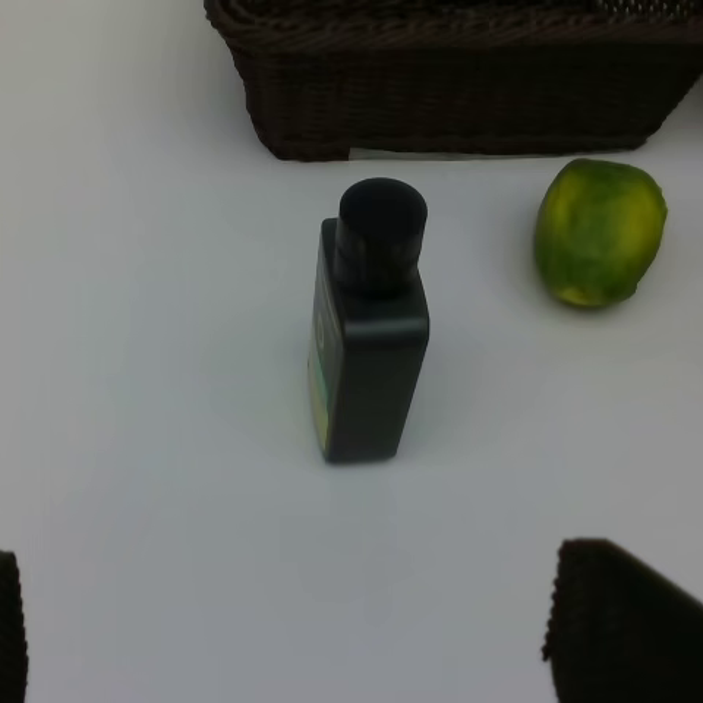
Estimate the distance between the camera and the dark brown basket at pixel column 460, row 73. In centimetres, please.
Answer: Approximately 47.0 cm.
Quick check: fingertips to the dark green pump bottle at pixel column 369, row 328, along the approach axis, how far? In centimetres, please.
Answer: Roughly 20.9 cm.
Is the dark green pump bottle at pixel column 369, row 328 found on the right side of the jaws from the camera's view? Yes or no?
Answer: Yes.
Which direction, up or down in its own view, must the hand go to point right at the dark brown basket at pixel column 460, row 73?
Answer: That's a move up.
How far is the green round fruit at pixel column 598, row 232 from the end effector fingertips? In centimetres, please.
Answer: Roughly 36.0 cm.
